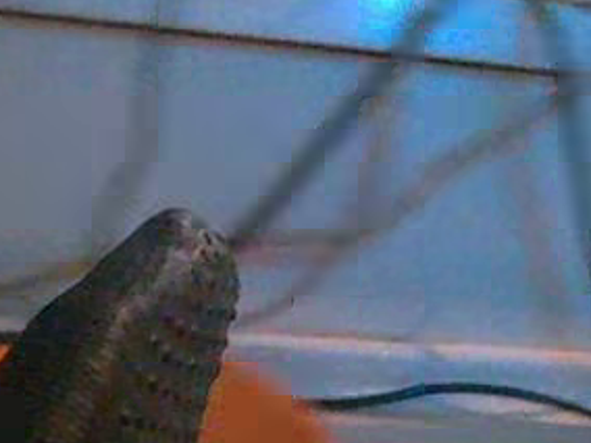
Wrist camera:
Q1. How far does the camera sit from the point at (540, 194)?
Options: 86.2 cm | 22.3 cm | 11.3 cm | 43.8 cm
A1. 43.8 cm

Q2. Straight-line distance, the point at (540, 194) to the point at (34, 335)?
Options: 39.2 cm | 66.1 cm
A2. 39.2 cm

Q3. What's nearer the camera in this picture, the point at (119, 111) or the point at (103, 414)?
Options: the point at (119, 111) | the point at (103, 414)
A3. the point at (103, 414)

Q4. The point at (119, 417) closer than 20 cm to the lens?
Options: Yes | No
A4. Yes

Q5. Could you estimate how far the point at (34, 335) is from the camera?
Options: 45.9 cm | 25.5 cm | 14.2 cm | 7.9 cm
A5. 7.9 cm

